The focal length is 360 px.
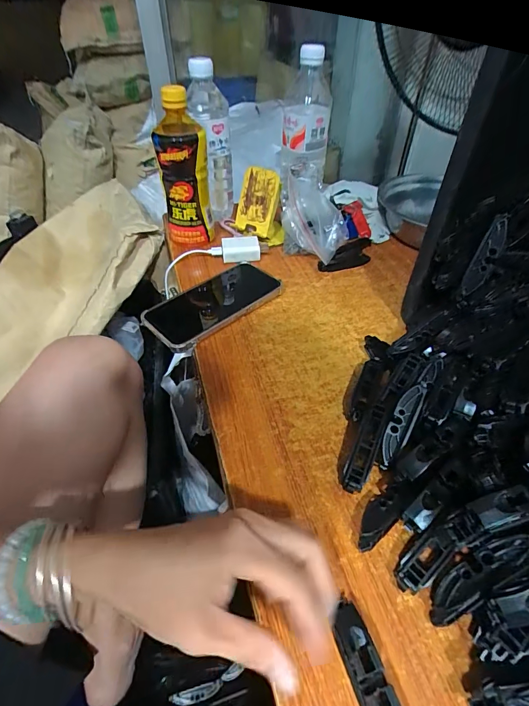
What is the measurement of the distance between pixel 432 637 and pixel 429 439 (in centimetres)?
12.6

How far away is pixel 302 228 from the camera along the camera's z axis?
508 millimetres

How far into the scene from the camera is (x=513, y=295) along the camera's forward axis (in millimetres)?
337

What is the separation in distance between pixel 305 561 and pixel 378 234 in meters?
0.492

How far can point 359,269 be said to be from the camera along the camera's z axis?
507mm

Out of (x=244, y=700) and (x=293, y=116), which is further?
(x=244, y=700)

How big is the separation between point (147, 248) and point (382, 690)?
0.667 m

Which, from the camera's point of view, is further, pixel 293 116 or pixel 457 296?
pixel 293 116

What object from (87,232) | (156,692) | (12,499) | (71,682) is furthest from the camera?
(87,232)

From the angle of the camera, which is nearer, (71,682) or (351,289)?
(71,682)

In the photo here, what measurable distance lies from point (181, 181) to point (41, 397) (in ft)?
1.051

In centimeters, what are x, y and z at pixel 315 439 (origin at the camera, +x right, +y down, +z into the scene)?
(4.5, 7.7, 32.2)

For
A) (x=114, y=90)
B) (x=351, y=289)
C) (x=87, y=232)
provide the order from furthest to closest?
(x=114, y=90) > (x=87, y=232) > (x=351, y=289)

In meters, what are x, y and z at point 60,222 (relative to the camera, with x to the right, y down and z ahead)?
(-0.412, -0.264, 0.731)

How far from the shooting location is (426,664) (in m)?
0.215

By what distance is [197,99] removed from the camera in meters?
0.488

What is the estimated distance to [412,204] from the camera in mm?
603

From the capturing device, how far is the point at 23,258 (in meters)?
0.696

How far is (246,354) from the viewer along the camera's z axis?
0.397 meters

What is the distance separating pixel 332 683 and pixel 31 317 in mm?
730

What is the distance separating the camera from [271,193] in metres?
0.525

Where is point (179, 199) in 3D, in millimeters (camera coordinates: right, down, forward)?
(-118, -213, 505)

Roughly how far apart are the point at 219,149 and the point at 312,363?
35.5 cm
